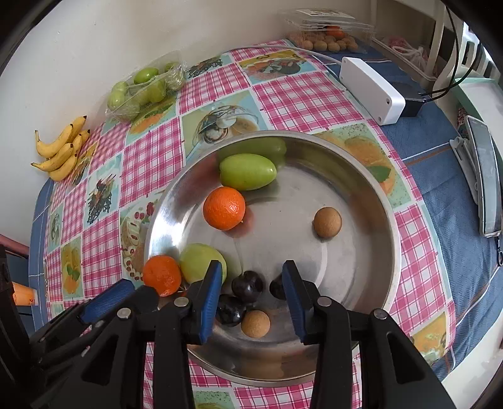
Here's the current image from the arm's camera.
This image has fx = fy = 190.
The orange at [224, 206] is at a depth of 167 millimeters.
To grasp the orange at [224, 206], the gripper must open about 38 millimeters.
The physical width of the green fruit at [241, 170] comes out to 35 millimeters.
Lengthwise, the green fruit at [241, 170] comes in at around 53 millimeters.
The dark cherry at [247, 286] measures 26 millimeters across.
